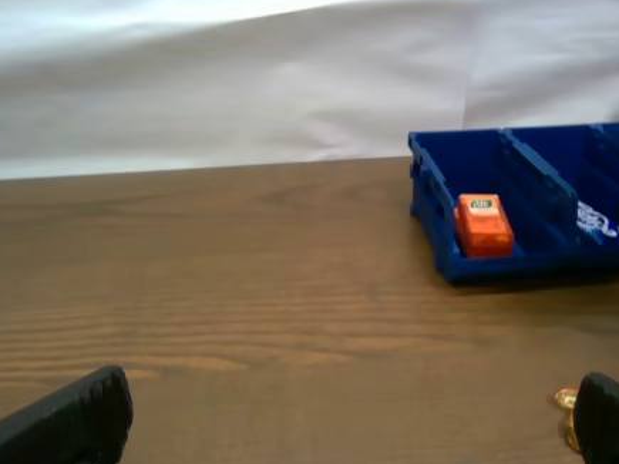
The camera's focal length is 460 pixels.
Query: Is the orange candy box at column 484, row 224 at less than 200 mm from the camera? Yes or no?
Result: no
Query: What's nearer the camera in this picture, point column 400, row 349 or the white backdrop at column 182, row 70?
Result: point column 400, row 349
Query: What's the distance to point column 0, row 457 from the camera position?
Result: 71 mm
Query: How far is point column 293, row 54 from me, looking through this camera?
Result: 548 mm
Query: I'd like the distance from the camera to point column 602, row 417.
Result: 78 mm
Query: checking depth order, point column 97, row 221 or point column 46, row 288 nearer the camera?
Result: point column 46, row 288
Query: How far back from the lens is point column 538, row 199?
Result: 383 mm
